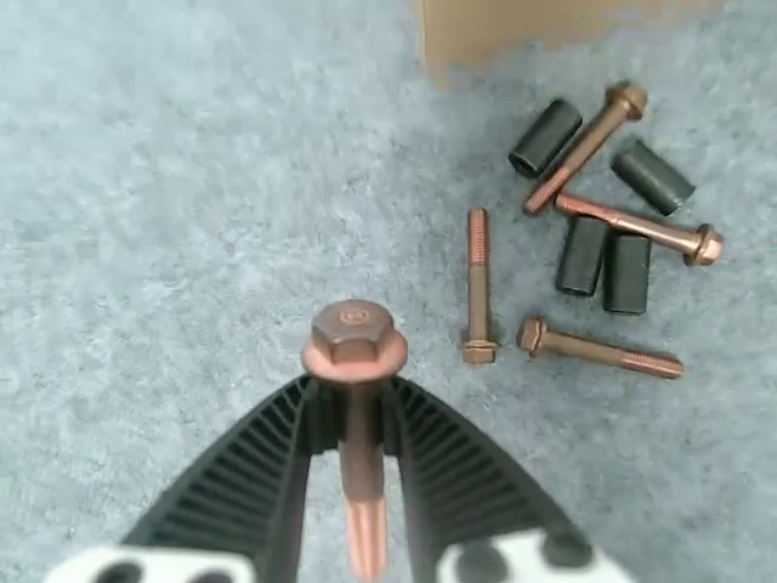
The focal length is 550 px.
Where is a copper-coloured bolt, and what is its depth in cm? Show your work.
Position in the image: (478, 351)
Opposite edges: (480, 208), (480, 363)
Size in the image = 363 - 208 = 155 px
Actual size ≈ 7.5 cm
Depth = focal length × actual size / size in the image = 550 × 7.5 / 155 = 26.6 cm
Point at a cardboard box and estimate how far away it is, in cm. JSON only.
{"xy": [463, 30], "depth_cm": 27.8}
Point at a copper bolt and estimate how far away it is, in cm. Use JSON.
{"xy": [627, 97], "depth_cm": 25.4}
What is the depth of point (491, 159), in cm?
27.4
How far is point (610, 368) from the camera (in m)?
0.26
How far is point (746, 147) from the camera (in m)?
0.26
